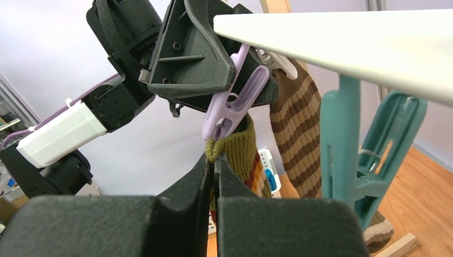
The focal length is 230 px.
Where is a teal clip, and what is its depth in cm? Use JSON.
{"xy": [356, 186], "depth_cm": 7.6}
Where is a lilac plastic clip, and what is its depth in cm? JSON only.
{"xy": [230, 111], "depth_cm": 14.7}
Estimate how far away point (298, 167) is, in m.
0.203
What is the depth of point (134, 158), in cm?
79.2
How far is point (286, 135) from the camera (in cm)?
19.5
